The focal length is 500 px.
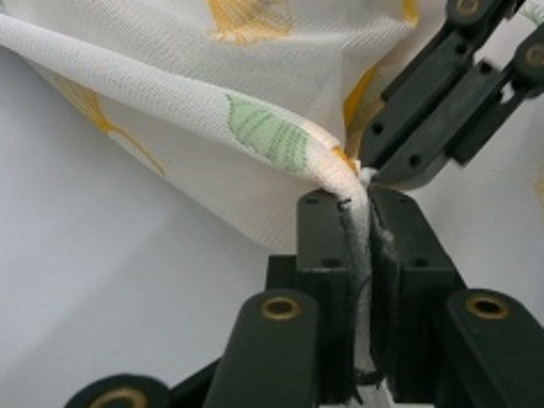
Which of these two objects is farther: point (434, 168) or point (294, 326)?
point (434, 168)

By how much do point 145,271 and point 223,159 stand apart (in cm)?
5.5

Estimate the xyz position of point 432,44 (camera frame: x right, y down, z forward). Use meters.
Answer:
(0.037, -0.037, 0.112)

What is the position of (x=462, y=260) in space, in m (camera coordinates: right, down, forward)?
(0.076, 0.022, 0.192)

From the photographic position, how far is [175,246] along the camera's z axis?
17.5 cm

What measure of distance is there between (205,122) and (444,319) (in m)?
0.066

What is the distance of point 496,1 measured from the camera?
116 millimetres

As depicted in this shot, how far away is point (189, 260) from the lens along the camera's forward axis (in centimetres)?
17.3

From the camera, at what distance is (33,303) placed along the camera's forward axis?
0.156 meters

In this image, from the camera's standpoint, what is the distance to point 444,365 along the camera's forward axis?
7.2 cm

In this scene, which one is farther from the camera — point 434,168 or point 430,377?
point 434,168

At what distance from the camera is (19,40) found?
138mm

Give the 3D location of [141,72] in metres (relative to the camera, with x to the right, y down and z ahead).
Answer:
(-0.030, -0.031, 0.118)

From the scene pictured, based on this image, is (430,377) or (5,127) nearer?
(430,377)

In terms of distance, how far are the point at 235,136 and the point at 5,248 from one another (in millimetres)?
99

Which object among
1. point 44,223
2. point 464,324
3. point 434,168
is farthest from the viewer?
point 44,223

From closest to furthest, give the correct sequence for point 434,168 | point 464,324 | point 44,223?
point 464,324 < point 434,168 < point 44,223

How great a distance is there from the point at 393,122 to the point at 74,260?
11.2cm

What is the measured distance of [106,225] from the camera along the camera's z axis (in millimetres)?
174

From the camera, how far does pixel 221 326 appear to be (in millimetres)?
162

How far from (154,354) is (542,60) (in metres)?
0.132

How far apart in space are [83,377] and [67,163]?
77 mm

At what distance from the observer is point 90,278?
163 mm
